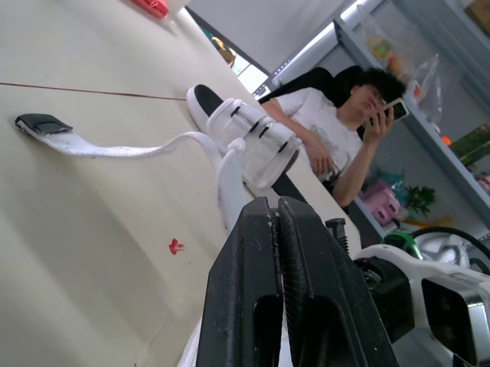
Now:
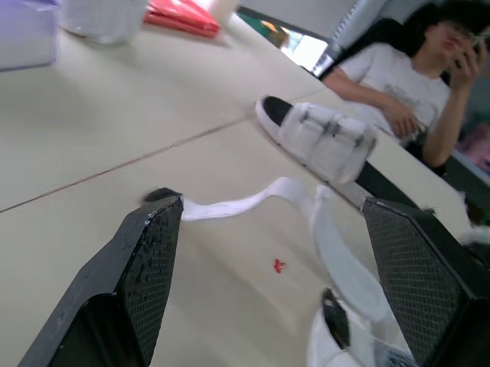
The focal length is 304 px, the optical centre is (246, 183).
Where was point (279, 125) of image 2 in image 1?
[209, 115]
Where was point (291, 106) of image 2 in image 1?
[224, 101]
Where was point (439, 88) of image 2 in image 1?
[354, 140]
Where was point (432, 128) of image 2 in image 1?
[344, 173]
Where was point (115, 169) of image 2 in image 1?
out of view
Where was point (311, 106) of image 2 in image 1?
[244, 104]
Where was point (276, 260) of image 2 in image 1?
[174, 240]
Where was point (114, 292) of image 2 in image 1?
on the gripper
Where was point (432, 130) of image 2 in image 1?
[343, 174]
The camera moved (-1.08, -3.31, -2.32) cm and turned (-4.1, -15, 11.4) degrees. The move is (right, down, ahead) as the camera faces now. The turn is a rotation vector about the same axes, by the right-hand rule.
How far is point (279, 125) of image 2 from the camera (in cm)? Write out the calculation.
In image 1: (209, 115)
Lens distortion: small
Corrected for the turn = (209, 115) rotated by (4.1, 15, -11.4) degrees = (273, 93)
Disparity in y = 93 - 125 = -32 px
Pixels from centre = 93 - 183 = -90 px
Depth = (focal length · move down - pixels from centre · move ahead) / disparity = (304 · (-3.31) - (-90) · (-2.32)) / (-32) = (-1006.24 - 208.8) / (-32) = -1215.04 / (-32) = 38.0 cm
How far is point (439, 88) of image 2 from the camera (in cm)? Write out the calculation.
In image 1: (354, 140)
Lens distortion: small
Corrected for the turn = (354, 140) rotated by (4.1, 15, -11.4) degrees = (442, 77)
Disparity in y = 77 - 88 = -11 px
Pixels from centre = 77 - 183 = -106 px
Depth = (focal length · move down - pixels from centre · move ahead) / disparity = (304 · (-3.31) - (-106) · (-2.32)) / (-11) = (-1006.24 - 245.92) / (-11) = -1252.16 / (-11) = 113.8 cm
